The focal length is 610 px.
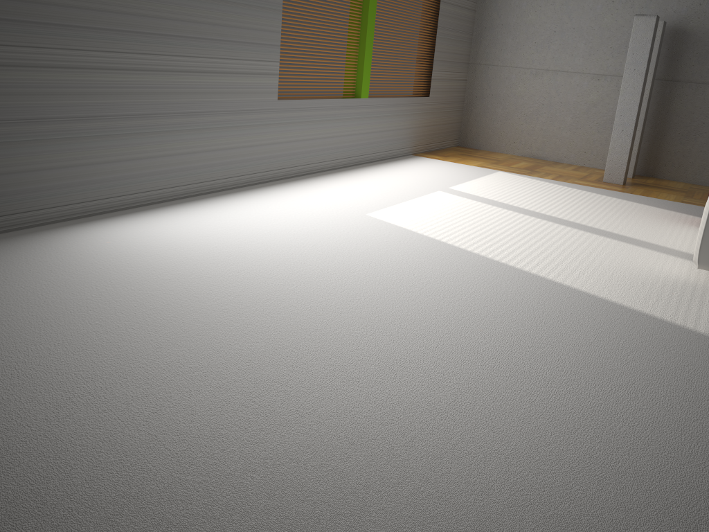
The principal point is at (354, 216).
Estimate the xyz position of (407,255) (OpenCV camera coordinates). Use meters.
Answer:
(0.30, 0.22, 3.45)

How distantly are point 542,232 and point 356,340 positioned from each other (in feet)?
7.46

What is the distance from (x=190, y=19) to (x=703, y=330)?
3.42 m

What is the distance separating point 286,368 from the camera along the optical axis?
2.12 meters

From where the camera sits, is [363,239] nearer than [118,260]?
No

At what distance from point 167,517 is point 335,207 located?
3089 millimetres

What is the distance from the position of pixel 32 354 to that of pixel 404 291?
158cm

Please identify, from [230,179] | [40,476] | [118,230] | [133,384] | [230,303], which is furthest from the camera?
[230,179]

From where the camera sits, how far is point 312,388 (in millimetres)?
2012

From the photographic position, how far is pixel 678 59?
22.0 feet

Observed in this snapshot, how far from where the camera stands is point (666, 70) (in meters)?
6.80

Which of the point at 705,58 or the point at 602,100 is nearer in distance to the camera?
the point at 705,58

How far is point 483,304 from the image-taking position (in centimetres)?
285

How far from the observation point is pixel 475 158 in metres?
7.31

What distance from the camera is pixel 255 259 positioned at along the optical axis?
3178 mm

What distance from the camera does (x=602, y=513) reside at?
155cm

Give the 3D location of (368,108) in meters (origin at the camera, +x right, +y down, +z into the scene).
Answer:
(0.14, -1.08, 6.09)

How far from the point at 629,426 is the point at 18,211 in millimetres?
3065

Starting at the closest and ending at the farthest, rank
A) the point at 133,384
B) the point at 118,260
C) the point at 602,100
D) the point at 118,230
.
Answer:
the point at 133,384, the point at 118,260, the point at 118,230, the point at 602,100

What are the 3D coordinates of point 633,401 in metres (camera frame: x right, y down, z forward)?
(0.96, 0.63, 2.11)

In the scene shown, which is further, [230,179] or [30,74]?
[230,179]

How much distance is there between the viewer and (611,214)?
496 centimetres

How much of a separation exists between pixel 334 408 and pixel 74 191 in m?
2.37
